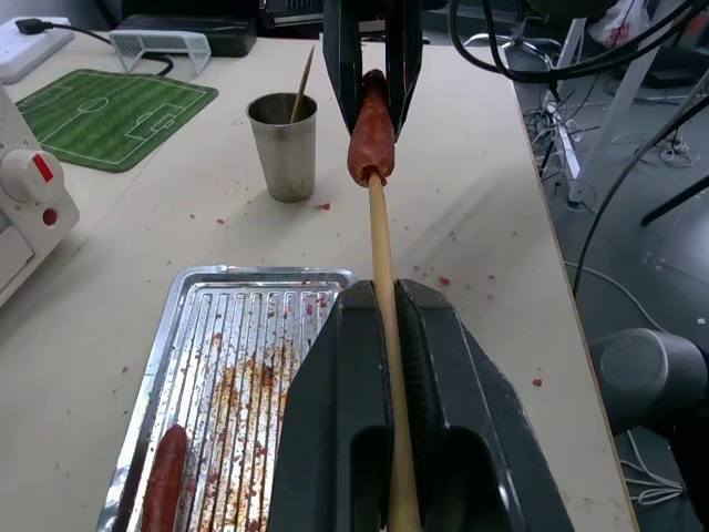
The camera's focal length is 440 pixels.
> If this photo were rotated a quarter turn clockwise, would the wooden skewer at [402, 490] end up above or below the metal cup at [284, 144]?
below
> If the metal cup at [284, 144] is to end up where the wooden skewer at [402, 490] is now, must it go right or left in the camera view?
right
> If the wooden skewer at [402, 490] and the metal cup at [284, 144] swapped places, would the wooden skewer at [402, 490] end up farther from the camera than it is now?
yes
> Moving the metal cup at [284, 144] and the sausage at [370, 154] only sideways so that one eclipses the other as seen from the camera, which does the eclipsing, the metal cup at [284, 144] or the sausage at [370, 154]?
the sausage
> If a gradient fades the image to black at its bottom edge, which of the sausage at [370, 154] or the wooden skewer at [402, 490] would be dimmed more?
the wooden skewer
